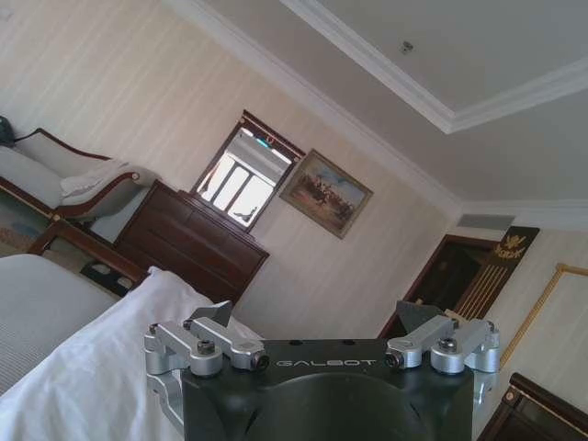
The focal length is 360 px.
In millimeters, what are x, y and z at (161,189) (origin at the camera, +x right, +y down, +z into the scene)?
(-1143, -302, 3060)

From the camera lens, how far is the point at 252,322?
3703 millimetres

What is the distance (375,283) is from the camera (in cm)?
392.6

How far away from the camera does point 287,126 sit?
3674mm

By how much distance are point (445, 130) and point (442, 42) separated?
31.18 inches

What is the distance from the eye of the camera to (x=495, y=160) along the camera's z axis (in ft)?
9.42

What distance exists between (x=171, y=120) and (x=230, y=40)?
3.177ft

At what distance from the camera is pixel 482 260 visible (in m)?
3.44

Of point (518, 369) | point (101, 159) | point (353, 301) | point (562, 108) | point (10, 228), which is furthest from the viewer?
point (353, 301)

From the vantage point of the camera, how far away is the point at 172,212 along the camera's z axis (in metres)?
3.09

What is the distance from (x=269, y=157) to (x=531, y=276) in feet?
8.06

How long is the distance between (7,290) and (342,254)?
3052mm

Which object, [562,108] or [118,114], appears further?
[118,114]

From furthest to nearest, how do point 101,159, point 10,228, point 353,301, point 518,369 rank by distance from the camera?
point 353,301, point 101,159, point 10,228, point 518,369

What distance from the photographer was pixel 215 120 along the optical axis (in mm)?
3547

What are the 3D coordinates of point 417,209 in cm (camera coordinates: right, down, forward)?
(132.7, -18.0, 396.8)

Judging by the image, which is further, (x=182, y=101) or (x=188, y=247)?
(x=182, y=101)

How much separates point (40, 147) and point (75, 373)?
3.22 metres

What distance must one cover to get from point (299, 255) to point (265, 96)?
164.4 cm

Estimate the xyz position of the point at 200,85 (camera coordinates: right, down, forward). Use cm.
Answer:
(-92.8, -135.6, 350.7)

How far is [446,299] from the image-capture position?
366.0 cm

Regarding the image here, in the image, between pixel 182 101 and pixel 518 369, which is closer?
pixel 518 369

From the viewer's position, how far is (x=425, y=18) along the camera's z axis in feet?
7.02
